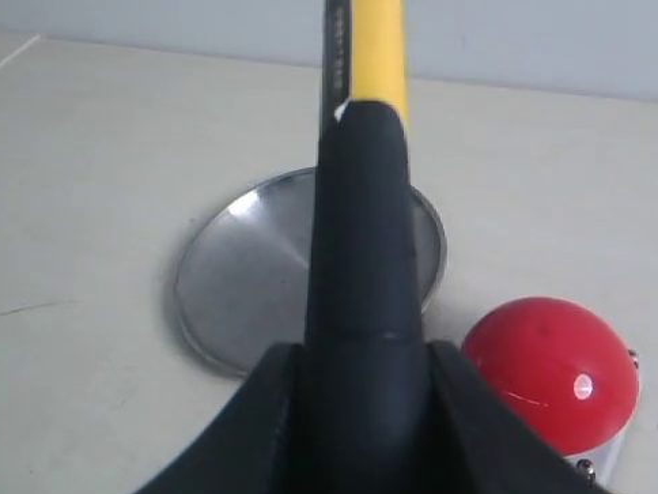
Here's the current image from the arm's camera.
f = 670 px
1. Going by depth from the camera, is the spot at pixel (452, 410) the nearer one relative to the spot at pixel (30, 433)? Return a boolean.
True
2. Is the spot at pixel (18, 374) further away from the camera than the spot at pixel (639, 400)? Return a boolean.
True
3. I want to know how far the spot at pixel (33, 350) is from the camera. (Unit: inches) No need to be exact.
21 inches
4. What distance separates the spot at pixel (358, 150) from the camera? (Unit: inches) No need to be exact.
4 inches
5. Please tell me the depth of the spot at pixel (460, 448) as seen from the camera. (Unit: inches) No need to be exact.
3 inches
